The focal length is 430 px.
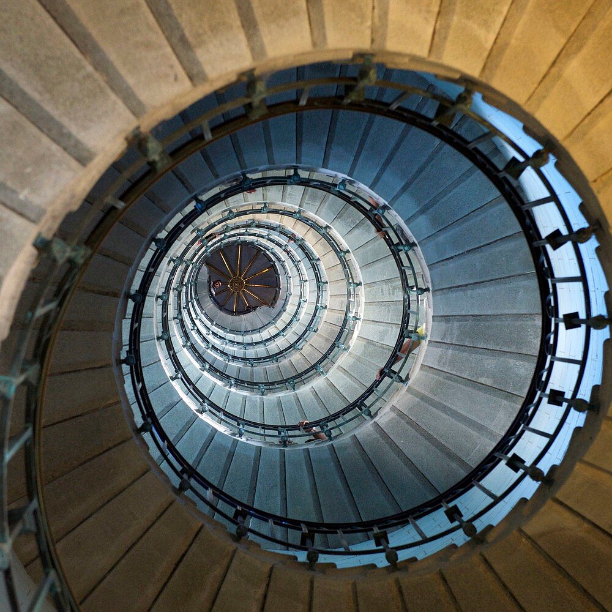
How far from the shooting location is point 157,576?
541 centimetres

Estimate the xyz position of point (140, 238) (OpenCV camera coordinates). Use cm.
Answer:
(-238, -98, 613)

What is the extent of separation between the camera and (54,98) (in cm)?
269

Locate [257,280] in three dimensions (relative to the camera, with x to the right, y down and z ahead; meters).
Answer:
(-2.48, -1.30, 21.75)

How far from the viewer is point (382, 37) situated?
10.8ft

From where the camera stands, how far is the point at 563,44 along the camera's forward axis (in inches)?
134

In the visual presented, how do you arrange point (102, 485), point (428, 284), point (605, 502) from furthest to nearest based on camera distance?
point (428, 284) > point (102, 485) > point (605, 502)

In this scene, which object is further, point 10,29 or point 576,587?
point 576,587

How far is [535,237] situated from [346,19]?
3.85 metres

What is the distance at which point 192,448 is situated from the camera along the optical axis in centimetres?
947

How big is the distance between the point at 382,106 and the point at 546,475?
454 centimetres

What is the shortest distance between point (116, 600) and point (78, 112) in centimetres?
531

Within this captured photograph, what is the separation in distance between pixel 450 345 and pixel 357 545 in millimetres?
4200

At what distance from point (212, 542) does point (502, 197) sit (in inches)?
253

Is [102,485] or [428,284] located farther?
[428,284]

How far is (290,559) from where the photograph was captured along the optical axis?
5994mm

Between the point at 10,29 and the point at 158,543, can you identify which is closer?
the point at 10,29

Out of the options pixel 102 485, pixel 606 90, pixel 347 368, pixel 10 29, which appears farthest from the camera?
pixel 347 368

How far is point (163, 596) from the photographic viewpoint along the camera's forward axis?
5304mm

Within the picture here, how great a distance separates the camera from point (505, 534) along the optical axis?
16.9 ft

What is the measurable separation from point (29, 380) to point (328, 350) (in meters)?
10.5

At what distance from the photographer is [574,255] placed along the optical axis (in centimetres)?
539

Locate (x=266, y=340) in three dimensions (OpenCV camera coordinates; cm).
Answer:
(-171, 149, 1855)
